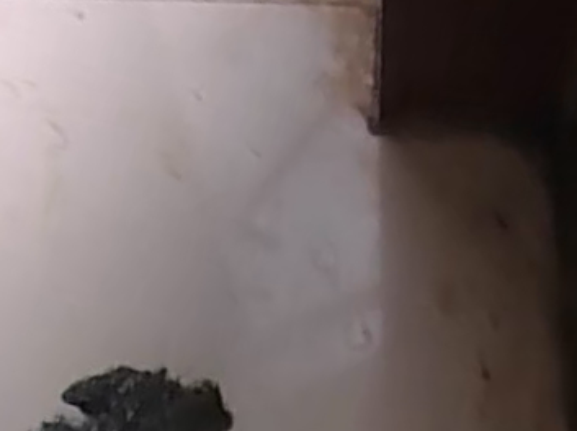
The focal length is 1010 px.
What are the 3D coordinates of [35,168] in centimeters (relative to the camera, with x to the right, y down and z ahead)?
(-16.2, -3.0, 65.1)

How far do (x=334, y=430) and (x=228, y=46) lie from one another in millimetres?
277

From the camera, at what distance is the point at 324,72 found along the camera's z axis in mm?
663

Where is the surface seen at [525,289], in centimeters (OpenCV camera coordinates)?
(13.4, 4.2, 56.6)

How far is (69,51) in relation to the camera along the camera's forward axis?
0.692 m

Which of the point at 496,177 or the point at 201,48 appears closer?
the point at 496,177

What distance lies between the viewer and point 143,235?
61.4cm

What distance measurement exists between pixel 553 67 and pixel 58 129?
0.315m

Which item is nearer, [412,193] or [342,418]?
[342,418]

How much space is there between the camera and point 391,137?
636mm

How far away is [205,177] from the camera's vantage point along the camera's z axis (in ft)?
2.057

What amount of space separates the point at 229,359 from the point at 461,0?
236 mm

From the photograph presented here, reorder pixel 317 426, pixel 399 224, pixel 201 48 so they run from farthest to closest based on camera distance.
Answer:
1. pixel 201 48
2. pixel 399 224
3. pixel 317 426

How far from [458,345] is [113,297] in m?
0.203

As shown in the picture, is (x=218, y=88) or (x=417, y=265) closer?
(x=417, y=265)

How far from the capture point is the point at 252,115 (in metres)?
0.638

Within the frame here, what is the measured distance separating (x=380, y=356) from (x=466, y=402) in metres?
0.055

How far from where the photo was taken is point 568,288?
55.8 centimetres

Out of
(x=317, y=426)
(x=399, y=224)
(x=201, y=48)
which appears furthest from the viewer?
(x=201, y=48)

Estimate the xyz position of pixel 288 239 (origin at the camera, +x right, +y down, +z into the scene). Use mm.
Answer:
(0, 14, 604)

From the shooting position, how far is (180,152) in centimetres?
63.8

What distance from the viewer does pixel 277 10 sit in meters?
0.701

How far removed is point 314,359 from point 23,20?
325 millimetres
